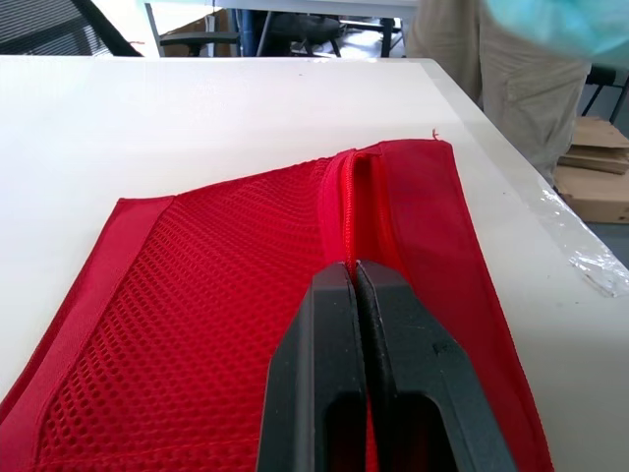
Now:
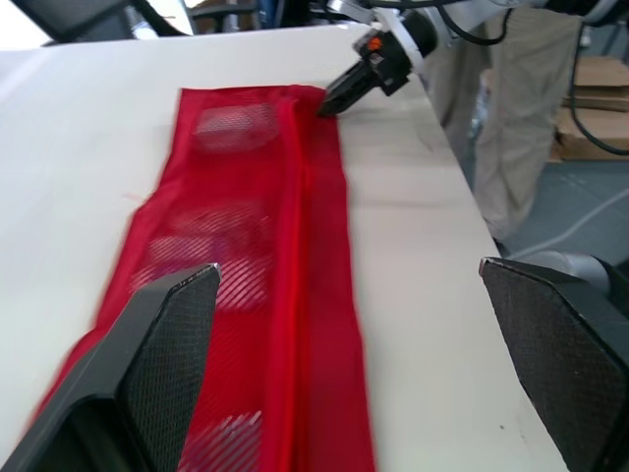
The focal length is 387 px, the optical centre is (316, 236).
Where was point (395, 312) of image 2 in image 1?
out of view
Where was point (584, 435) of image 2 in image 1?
on the gripper
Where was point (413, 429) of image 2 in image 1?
out of view
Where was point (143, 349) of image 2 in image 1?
on the gripper
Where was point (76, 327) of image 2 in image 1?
out of view
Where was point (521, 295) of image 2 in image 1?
on the gripper
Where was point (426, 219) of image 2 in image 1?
out of view
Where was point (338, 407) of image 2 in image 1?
out of view
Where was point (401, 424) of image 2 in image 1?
out of view
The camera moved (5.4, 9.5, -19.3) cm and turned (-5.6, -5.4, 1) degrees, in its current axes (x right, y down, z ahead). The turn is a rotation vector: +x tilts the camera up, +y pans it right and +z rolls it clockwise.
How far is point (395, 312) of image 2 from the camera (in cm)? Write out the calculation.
In image 1: out of view, so can't triangulate
Depth ≈ 24.5 cm
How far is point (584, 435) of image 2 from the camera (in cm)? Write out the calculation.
In image 1: it moves with the camera, so can't triangulate
Depth ≈ 6.5 cm
